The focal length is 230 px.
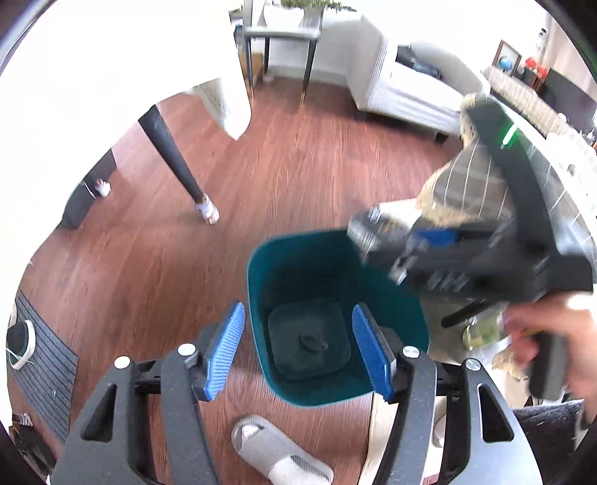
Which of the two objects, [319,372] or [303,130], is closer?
[319,372]

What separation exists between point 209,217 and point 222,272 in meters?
0.17

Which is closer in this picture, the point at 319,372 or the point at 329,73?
the point at 319,372

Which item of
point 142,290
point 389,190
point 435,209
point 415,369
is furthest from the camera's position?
point 389,190

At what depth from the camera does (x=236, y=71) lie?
0.993 feet

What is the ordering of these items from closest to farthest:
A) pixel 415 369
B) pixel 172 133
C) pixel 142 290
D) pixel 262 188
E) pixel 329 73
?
pixel 415 369 < pixel 142 290 < pixel 262 188 < pixel 172 133 < pixel 329 73

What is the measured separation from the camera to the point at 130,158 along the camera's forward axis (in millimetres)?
779

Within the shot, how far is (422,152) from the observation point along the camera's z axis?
0.99 meters

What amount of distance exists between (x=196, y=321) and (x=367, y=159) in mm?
864

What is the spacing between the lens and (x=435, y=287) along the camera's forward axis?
0.10 meters

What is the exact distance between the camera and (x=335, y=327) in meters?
0.52

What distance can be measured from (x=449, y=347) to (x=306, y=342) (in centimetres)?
33.3

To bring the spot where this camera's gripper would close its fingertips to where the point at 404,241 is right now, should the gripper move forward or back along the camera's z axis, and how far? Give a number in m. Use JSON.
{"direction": "forward", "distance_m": 0.050}

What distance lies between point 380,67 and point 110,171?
1.25 metres

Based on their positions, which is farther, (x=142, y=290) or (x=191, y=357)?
(x=142, y=290)

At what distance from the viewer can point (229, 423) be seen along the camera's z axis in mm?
385

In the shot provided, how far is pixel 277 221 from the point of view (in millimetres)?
672

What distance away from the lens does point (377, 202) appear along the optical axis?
759mm

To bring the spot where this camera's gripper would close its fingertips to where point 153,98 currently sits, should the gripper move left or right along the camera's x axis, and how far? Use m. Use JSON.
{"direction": "left", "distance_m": 0.177}

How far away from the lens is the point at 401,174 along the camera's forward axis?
864mm

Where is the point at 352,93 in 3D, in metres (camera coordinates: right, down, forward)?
(0.295, -0.813, 0.989)

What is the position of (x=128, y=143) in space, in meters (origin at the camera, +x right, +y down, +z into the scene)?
(-0.851, -0.528, 0.841)

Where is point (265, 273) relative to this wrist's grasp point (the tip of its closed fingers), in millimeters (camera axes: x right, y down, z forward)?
(-48, 6, 222)

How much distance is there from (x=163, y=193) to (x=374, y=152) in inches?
34.37

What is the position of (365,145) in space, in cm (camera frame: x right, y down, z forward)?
(31.3, -46.5, 94.2)

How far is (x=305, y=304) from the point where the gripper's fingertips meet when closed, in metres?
0.43

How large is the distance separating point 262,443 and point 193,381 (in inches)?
17.80
